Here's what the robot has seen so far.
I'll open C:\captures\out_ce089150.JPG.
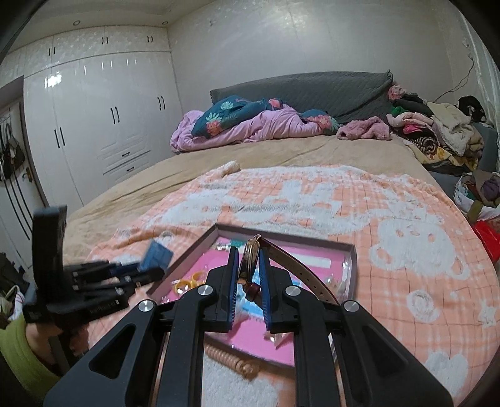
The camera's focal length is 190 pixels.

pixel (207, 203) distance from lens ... 61.9 cm
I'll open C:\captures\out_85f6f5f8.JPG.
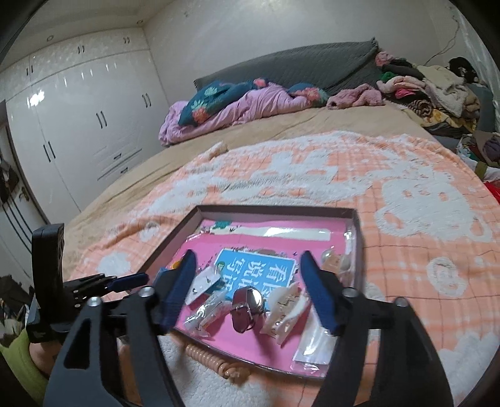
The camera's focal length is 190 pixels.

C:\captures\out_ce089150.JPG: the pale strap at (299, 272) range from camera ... 12.5 cm
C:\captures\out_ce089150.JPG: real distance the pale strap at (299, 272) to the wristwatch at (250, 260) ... 3.9 cm
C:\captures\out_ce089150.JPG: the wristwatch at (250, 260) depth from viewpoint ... 11.4 cm
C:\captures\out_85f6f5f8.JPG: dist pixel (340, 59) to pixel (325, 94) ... 61.0 cm
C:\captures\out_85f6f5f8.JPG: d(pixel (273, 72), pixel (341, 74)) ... 69.2 cm
